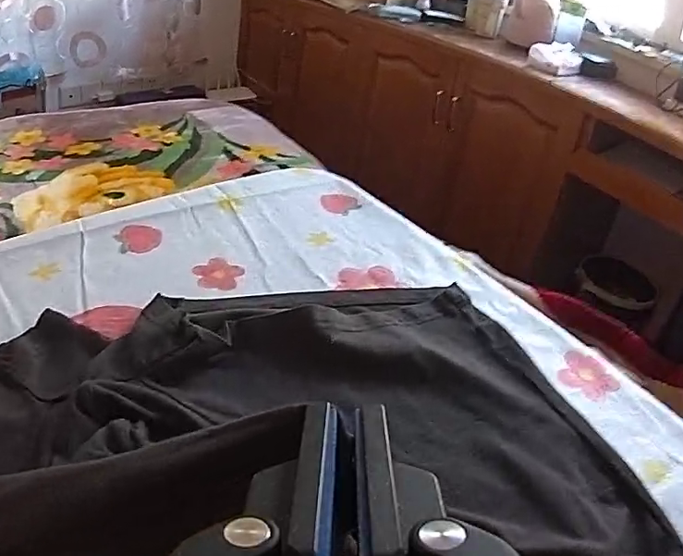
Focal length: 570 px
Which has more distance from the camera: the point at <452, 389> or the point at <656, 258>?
I'd go with the point at <656, 258>.
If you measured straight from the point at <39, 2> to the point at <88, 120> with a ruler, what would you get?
Close to 0.712m.
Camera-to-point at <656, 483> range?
I'd estimate 0.258m.
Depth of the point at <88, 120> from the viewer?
Looks like 1.201m.
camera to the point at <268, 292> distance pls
It's roughly 0.344m from the lens.
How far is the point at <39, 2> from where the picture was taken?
The depth is 1.500m.
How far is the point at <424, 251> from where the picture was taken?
Roughly 0.408m from the viewpoint.
